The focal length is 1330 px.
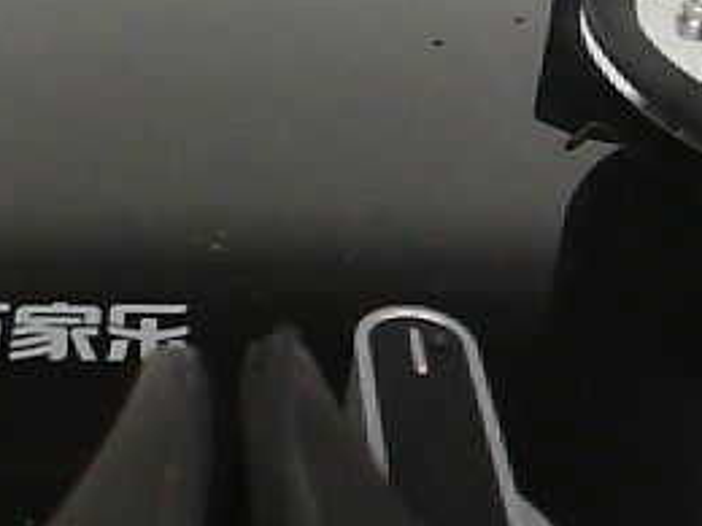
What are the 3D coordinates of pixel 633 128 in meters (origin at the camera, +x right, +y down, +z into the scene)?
(0.066, -0.032, 0.319)

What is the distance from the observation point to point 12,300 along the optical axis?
242mm

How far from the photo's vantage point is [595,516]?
0.713ft

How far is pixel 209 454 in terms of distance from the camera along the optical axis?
0.097 metres

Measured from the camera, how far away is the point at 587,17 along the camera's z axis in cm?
34.6

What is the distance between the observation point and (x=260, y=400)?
10.4 cm

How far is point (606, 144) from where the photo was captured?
31.2 centimetres

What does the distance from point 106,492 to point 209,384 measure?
0.018 meters

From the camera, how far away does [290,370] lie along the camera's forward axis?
0.357 ft

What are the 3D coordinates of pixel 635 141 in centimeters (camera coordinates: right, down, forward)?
(6.6, -2.8, 31.5)

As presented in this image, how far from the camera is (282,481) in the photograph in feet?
0.302

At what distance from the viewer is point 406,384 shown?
163 millimetres

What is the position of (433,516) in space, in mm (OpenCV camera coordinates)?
(8, 26, 144)
